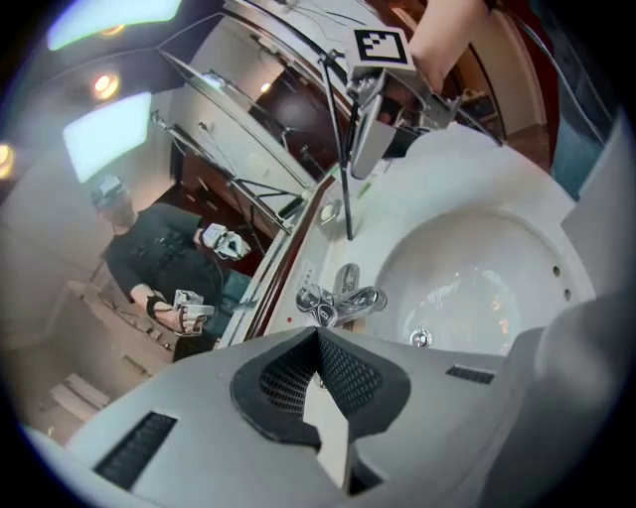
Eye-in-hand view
Input: i need the depth for the surface at <274, 184>
Measure in millimeters.
Output: 882 millimeters
Input: camera-to-surface at <196, 175> minus camera-to-surface at <451, 213>? Measure in millimeters.
Output: 1127 millimeters
Input: How far apart, point to point, are the surface at <236, 332> and the surface at <451, 213>? Measure in millimeters.
Output: 866 millimeters
Input: Ranking the surface at <426, 202> and the surface at <359, 193> by distance from the camera, which comes out farther?
Output: the surface at <359, 193>
Input: I want to know how far the surface at <232, 126> is from the surface at <359, 193>. Measure in millimeters.
Output: 837 millimeters
